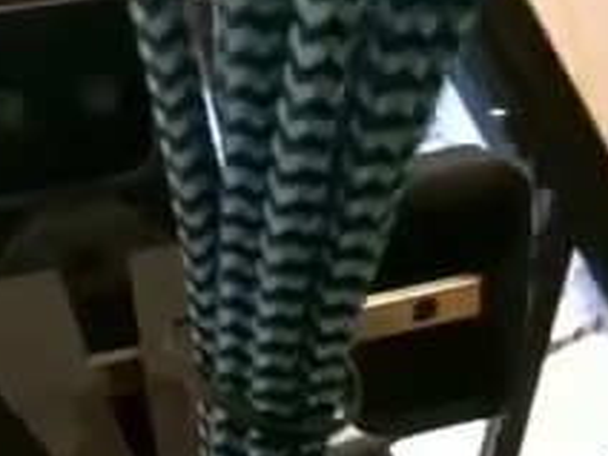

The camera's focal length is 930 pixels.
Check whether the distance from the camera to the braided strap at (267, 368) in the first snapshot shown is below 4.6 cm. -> No
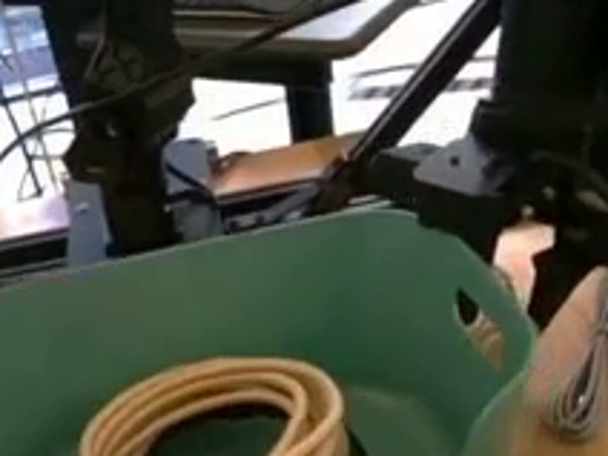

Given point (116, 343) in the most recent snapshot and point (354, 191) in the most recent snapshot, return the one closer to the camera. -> point (116, 343) in the most recent snapshot
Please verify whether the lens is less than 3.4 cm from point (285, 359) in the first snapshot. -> No
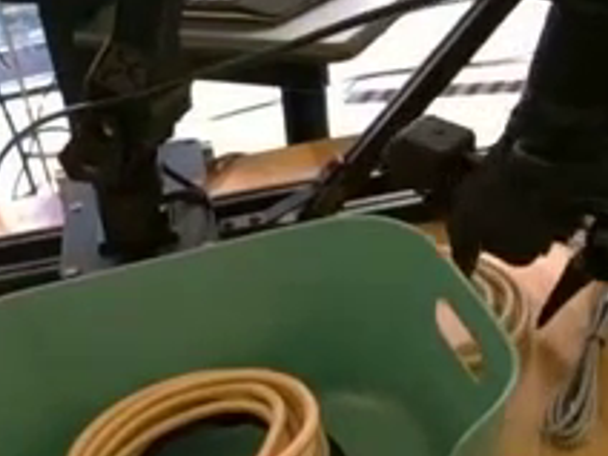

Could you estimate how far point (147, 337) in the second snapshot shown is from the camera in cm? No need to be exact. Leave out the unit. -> 52
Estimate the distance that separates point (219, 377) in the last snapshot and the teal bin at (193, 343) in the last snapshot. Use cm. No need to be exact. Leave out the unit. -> 3
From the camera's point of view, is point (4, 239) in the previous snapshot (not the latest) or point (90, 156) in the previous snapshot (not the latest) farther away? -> point (4, 239) in the previous snapshot (not the latest)
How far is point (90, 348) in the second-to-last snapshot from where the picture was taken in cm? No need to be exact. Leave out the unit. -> 52
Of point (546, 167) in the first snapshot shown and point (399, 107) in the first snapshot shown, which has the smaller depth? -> point (399, 107) in the first snapshot shown
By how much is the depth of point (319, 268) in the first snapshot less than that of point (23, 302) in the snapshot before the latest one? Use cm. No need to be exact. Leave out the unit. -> 43
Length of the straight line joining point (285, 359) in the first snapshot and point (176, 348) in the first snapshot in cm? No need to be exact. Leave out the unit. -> 10
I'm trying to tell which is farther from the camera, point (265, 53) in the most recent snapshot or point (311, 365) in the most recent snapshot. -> point (265, 53) in the most recent snapshot
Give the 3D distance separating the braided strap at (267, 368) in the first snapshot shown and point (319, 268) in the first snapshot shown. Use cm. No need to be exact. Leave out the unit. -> 1
